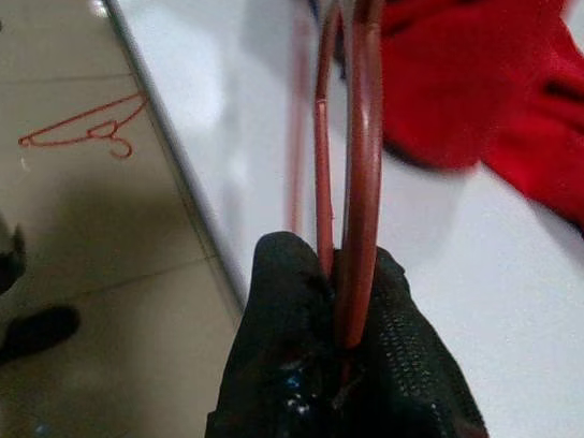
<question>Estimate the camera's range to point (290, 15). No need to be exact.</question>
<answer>29 cm</answer>
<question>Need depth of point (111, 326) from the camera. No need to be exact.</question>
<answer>83 cm</answer>
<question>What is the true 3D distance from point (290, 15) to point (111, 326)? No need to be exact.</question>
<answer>73 cm</answer>
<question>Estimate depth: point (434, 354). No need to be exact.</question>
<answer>6 cm</answer>
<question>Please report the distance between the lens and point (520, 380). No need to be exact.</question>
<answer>21 cm</answer>
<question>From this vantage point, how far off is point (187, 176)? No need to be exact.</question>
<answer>21 cm</answer>
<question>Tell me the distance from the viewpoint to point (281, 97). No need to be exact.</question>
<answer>25 cm</answer>
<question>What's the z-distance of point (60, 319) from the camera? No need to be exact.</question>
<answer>81 cm</answer>
